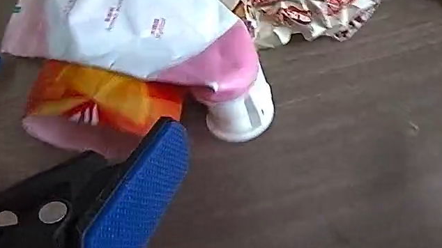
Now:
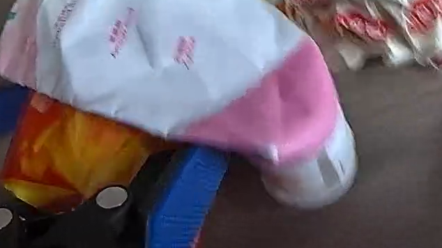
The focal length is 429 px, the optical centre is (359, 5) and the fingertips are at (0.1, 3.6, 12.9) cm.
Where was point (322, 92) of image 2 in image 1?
[247, 53]
